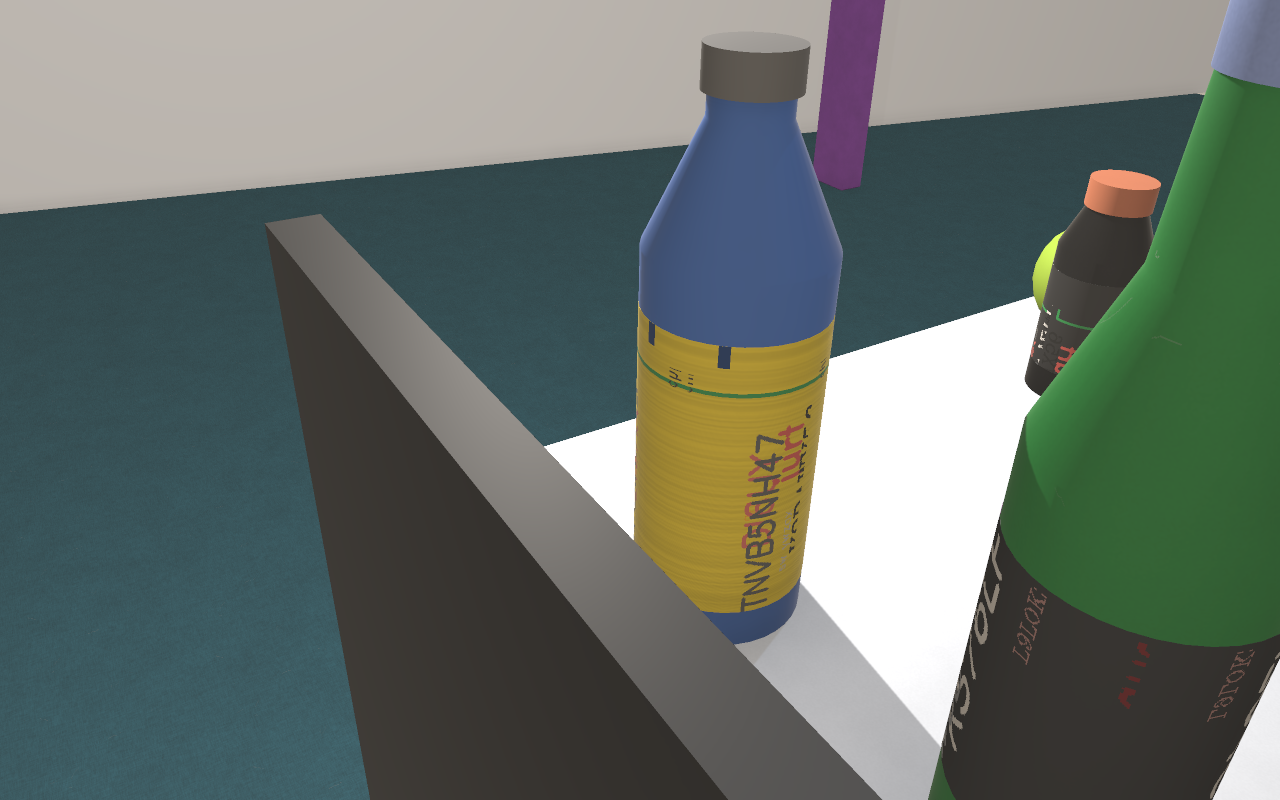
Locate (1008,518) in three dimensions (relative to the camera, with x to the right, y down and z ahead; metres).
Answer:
(0.079, 0.026, 0.212)

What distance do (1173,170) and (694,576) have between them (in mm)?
4193

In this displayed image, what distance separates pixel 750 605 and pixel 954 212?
3300mm

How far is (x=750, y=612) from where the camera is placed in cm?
33.9

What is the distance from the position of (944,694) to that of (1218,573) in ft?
0.535

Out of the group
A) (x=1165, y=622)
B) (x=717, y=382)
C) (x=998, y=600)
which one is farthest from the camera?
(x=717, y=382)

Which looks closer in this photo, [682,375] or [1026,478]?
[1026,478]

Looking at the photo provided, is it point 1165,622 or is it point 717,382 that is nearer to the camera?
point 1165,622

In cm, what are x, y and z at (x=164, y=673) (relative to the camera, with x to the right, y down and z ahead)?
(-72.9, 41.9, 151.2)

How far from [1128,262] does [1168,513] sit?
31.5cm

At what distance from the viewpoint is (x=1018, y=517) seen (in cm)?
20.7

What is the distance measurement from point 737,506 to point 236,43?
3432 mm

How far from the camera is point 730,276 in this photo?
27.6 centimetres

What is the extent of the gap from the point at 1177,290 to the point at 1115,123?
16.083ft

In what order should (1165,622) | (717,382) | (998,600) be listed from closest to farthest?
1. (1165,622)
2. (998,600)
3. (717,382)

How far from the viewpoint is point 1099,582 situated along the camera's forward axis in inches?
7.48

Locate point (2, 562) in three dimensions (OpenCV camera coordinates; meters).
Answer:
(-1.117, 0.285, 1.727)

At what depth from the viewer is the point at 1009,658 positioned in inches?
8.46

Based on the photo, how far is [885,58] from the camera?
13.780 feet

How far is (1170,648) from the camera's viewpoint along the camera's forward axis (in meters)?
0.189

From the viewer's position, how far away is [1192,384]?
6.84 inches

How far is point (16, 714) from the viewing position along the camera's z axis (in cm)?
143.9

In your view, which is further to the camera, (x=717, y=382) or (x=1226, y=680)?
(x=717, y=382)
